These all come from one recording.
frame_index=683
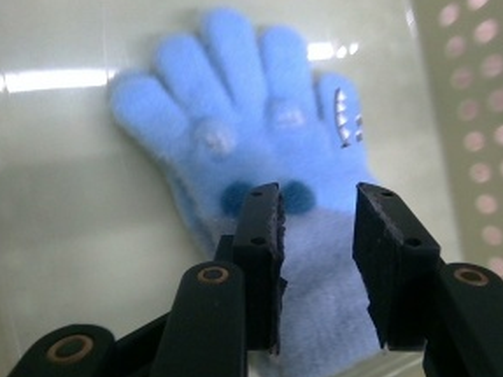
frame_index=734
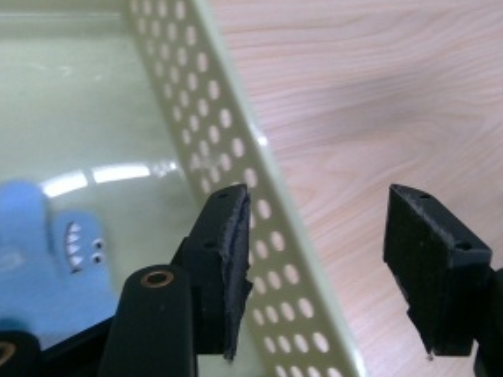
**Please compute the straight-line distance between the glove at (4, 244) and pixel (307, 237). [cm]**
12.9 cm or so.

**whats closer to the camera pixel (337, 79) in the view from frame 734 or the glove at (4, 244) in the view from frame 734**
It looks like the glove at (4, 244) in the view from frame 734 is nearer.

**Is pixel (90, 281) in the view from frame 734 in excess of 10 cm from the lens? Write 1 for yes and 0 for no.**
1

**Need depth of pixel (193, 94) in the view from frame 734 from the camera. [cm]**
19.7 cm or so.

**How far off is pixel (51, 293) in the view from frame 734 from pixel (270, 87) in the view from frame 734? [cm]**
The distance is about 19.2 cm.

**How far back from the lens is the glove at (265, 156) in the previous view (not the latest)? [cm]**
The depth is 12.9 cm.

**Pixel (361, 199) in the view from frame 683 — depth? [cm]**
9.4 cm or so.

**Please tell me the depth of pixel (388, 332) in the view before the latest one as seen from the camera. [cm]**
I'd say 7.6 cm.

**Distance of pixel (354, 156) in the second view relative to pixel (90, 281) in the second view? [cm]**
That's roughly 19.9 cm.

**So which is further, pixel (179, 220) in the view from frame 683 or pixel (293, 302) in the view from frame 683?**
That would be pixel (179, 220) in the view from frame 683.

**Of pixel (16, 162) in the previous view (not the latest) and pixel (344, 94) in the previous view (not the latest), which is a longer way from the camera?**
The more distant is pixel (344, 94) in the previous view (not the latest).

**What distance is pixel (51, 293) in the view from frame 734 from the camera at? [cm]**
It's about 16.7 cm away.

